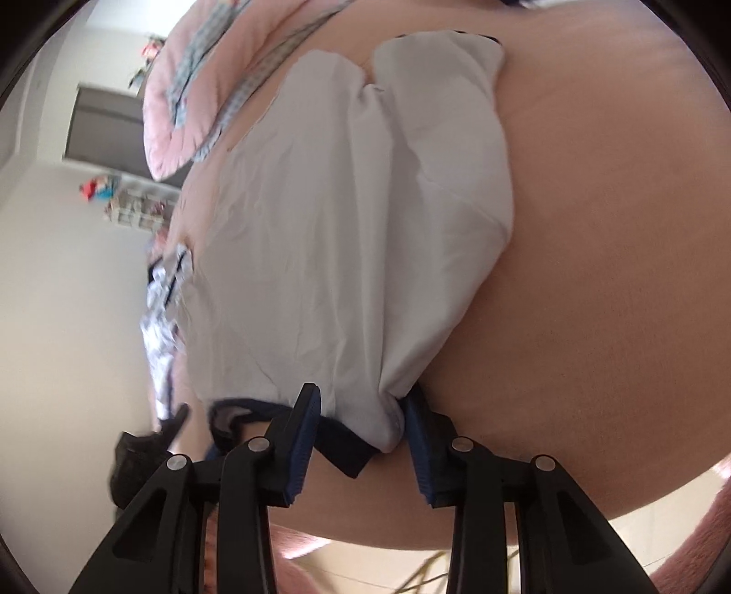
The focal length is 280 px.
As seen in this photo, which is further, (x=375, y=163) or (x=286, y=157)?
(x=286, y=157)

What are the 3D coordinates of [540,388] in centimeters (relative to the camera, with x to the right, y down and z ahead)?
(5.6, 2.2, 7.4)

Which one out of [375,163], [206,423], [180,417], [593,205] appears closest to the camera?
[593,205]

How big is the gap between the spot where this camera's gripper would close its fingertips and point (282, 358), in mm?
53

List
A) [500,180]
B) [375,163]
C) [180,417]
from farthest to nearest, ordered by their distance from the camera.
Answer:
[180,417], [375,163], [500,180]

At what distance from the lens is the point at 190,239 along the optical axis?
510 millimetres

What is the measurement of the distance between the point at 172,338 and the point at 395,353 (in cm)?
46.6

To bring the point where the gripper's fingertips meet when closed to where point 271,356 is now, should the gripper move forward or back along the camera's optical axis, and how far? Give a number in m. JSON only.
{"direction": "forward", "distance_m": 0.032}

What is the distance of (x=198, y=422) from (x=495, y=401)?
341 millimetres

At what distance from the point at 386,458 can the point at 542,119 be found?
0.519 ft

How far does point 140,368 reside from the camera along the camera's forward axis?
146.1cm

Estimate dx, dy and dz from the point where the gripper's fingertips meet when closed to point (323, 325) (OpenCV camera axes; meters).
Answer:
(-0.020, -0.033, 0.005)

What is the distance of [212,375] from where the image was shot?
0.219 m

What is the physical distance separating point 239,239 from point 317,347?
153mm

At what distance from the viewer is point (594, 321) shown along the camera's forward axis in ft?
0.209

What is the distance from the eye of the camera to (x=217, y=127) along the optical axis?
620mm

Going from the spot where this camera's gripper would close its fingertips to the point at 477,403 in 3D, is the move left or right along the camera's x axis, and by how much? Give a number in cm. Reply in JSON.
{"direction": "right", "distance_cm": 3.8}

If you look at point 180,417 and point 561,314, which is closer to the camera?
point 561,314

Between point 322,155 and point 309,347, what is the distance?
0.394 feet

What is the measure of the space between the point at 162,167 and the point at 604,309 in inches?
36.94

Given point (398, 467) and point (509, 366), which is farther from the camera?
point (398, 467)

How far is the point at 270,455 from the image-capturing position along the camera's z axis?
73mm

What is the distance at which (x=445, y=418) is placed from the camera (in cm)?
8.9

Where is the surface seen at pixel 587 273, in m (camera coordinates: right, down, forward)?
(0.070, -0.014, 0.067)

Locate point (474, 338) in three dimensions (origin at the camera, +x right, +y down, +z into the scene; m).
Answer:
(0.039, 0.007, 0.094)

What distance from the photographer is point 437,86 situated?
11.4 cm

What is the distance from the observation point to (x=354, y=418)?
0.110 metres
